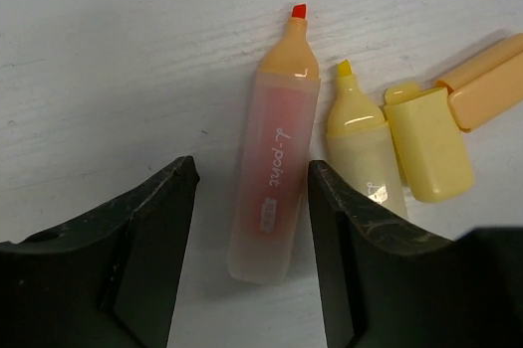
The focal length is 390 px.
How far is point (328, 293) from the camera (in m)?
0.102
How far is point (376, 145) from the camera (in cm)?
14.2
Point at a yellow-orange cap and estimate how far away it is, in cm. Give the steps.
Position in the image: (505, 75)
Edges: (481, 54), (512, 106)
Apparent size = √((512 − 481)² + (106 − 54)²) = 61 px
Physical size ≈ 2.2 cm
Depth = focal length × physical size / apparent size = 390 × 2.2 / 61 = 14.1 cm
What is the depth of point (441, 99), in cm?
13.8
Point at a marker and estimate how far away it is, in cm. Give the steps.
Position in the image: (288, 83)
Edges: (256, 283), (298, 5)
Apparent size = √((298 − 256)² + (283 − 5)²) = 281 px
Physical size ≈ 10.6 cm
Depth = focal length × physical size / apparent size = 390 × 10.6 / 281 = 14.7 cm
